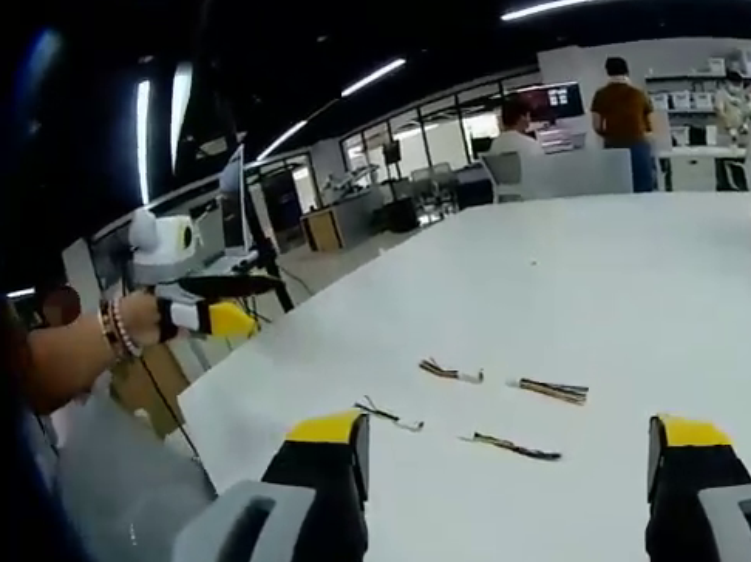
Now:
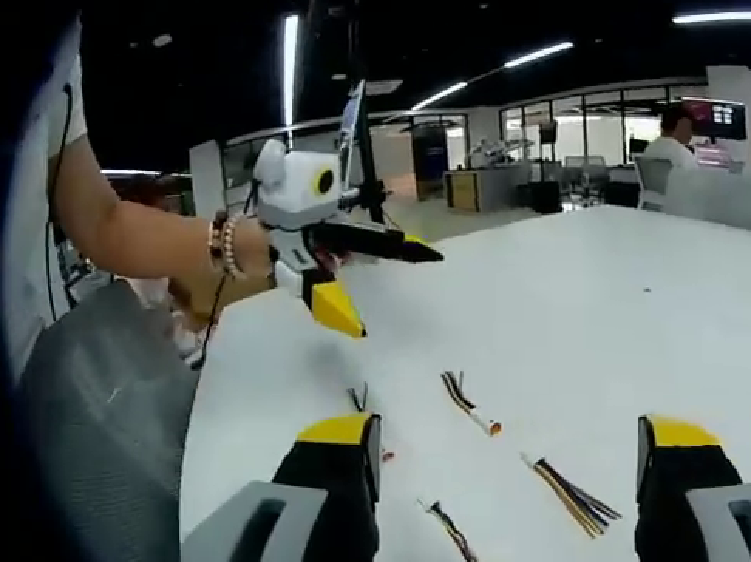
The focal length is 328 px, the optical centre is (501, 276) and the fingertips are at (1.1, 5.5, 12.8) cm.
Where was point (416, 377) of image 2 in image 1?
[398, 376]
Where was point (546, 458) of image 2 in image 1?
[524, 377]
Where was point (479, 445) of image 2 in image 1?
[472, 392]
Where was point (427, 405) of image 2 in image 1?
[421, 389]
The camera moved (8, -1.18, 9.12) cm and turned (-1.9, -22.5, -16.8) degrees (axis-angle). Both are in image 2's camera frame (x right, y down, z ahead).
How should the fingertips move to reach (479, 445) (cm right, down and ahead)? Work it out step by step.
In image 1: (472, 392)
Lens distortion: large, but it mostly cancels out here
Corrected for the turn = (472, 392) rotated by (1.9, 22.5, 16.8) degrees = (570, 388)
Parallax in x = 570 − 479 = 91 px
Pixels from centre = 570 − 501 = 69 px
Depth = (focal length × move right − pixels from centre × move ahead) / parallax = (328 × 8 − 69 × 9.12) / 91 = (2624 − 629.28) / 91 = 1994.72 / 91 = 21.9 cm
Right of the camera ≈ -1.6 cm
Down from the camera ≈ 12.5 cm
From the fingertips = (right, down, depth) − fingertips = (-1.6, 12.5, 21.9) − (1.1, 5.5, 12.8) = (-2.7, 7.0, 9.1) cm
If I closed now, would that point be between the fingertips? no
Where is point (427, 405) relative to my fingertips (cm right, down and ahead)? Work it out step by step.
In image 1: (421, 389)
Lens distortion: small
Corrected for the turn = (421, 389) rotated by (1.9, 22.5, 16.8) degrees = (524, 365)
Parallax in x = 524 − 427 = 97 px
Pixels from centre = 524 − 501 = 23 px
Depth = (focal length × move right − pixels from centre × move ahead) / parallax = (328 × 8 − 23 × 9.12) / 97 = (2624 − 209.76) / 97 = 2414.24 / 97 = 24.9 cm
Right of the camera ≈ -6.0 cm
Down from the camera ≈ 10.5 cm
From the fingertips = (right, down, depth) − fingertips = (-6.0, 10.5, 24.9) − (1.1, 5.5, 12.8) = (-7.1, 5.0, 12.1) cm
If I closed now, would that point be between the fingertips? no
